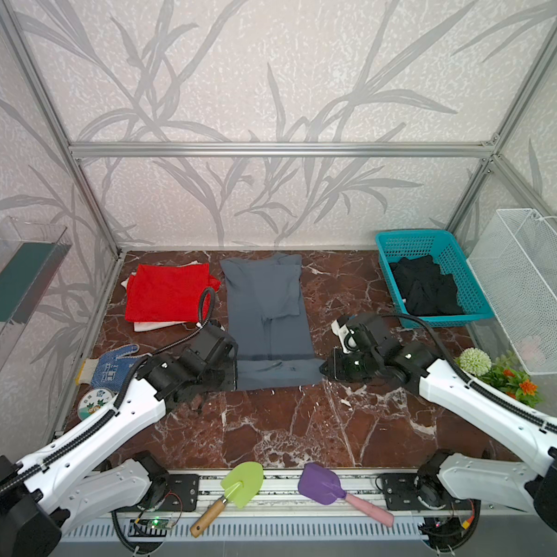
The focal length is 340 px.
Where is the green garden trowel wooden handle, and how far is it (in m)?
(243, 482), 0.762 m
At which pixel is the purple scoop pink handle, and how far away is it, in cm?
(321, 484), 74.6 cm
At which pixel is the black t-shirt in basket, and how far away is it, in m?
(422, 285), 1.067 m
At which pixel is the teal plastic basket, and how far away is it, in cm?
(450, 256), 111.5 cm
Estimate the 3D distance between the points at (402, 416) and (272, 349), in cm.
37.8
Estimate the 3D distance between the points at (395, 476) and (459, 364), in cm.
29.9
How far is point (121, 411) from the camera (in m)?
0.48
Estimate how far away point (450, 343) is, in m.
1.00
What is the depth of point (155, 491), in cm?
64.6
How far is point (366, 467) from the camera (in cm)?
79.4
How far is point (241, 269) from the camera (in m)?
1.17
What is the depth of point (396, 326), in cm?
103.9
